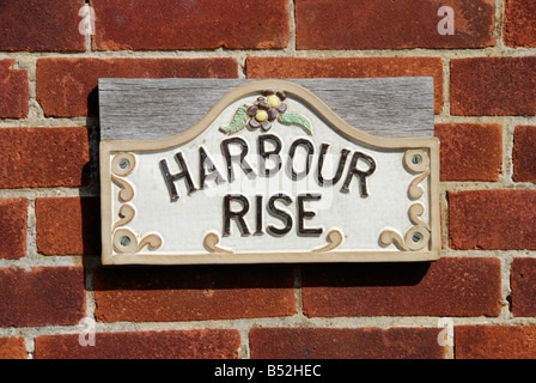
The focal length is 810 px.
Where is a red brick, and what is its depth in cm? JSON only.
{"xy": [142, 346], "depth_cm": 85.7}
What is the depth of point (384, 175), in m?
0.84
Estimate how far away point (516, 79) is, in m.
0.86
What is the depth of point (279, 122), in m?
0.84
